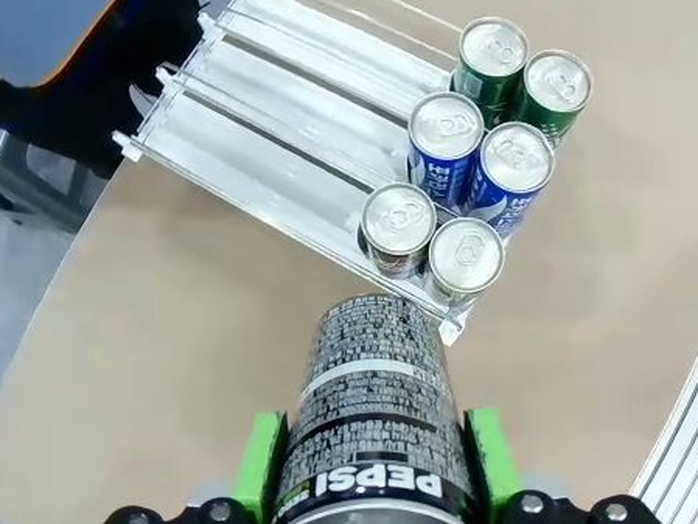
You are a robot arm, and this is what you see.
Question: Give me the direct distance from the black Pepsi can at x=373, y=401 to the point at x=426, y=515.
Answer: 3.6 cm

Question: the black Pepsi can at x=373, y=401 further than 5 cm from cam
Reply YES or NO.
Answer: YES

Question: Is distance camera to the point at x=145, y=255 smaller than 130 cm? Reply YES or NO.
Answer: YES

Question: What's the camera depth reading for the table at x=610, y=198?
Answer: 49.2 cm

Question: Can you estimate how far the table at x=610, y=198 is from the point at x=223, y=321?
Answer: 38.4 cm

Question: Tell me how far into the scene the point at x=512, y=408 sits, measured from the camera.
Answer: 47.0 cm

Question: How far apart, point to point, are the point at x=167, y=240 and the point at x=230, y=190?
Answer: 8.0 cm

